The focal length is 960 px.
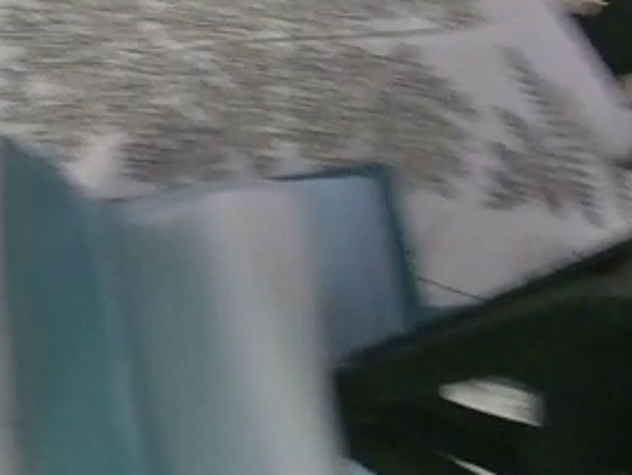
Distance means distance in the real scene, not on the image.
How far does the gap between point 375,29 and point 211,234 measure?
97 mm

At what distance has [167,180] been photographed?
257 mm

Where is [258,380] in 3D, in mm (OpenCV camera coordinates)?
(-14, 33, 227)

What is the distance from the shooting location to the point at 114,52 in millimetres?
260

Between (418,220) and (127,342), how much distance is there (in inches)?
3.81

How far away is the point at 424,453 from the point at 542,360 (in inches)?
2.12

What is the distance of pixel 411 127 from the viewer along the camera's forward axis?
0.958 ft

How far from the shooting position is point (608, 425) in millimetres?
177

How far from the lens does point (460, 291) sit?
11.22 inches

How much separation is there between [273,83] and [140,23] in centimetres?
4.2

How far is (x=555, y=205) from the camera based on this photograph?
305mm

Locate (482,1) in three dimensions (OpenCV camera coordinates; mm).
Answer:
(51, -74, 313)

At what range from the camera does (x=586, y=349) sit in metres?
0.181

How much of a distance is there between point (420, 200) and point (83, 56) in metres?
0.105

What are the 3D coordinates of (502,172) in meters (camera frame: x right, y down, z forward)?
(0.053, -0.020, 0.301)

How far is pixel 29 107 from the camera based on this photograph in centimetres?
24.6

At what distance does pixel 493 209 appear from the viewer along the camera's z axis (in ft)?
0.971
